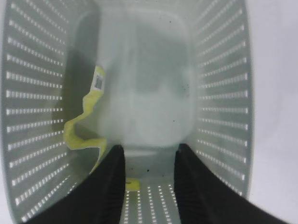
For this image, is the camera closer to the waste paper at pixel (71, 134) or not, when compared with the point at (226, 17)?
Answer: no
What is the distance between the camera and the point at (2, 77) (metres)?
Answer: about 0.153 metres
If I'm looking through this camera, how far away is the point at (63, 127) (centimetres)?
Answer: about 21.8 centimetres
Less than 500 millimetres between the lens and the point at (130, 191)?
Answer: yes
